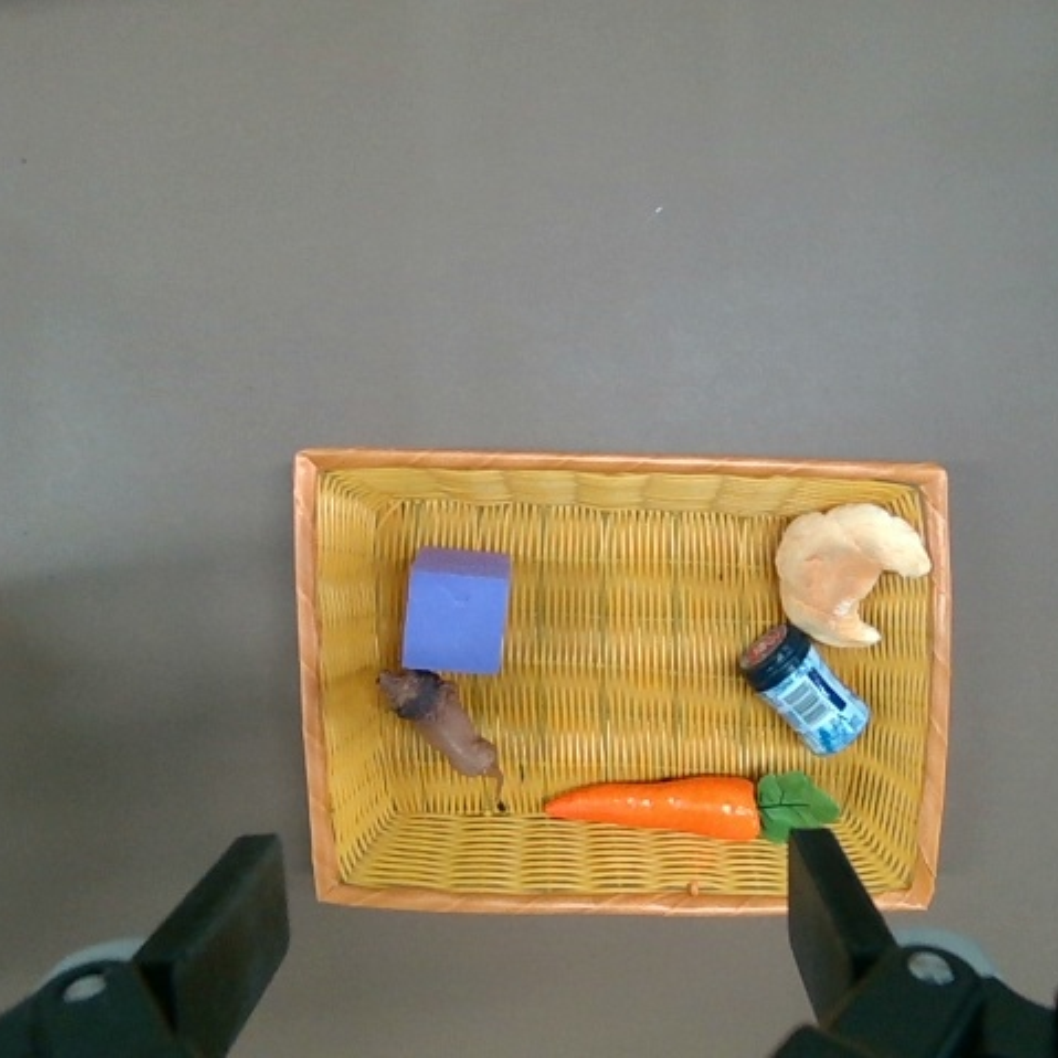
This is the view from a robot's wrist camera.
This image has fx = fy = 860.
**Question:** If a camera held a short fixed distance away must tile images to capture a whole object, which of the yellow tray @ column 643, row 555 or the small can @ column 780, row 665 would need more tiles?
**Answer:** The yellow tray.

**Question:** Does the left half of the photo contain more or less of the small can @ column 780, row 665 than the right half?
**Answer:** Less.

